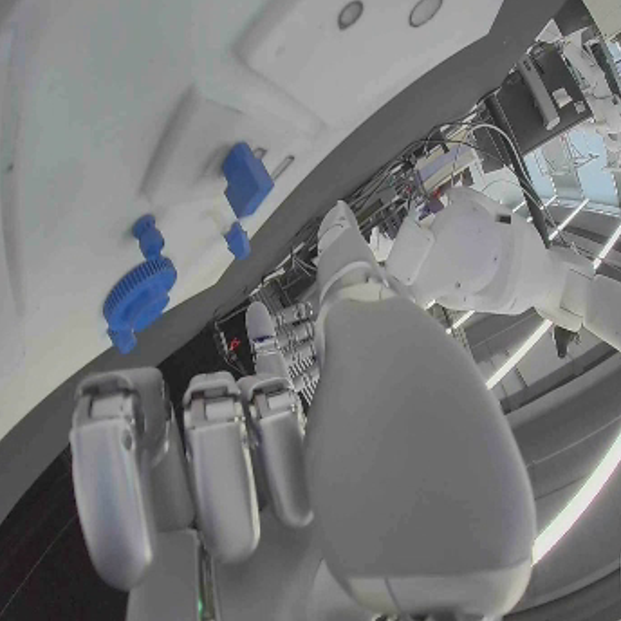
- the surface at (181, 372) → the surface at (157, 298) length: 74.2 centimetres.
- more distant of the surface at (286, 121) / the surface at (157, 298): The surface at (157, 298).
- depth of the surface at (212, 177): 12.5 centimetres.
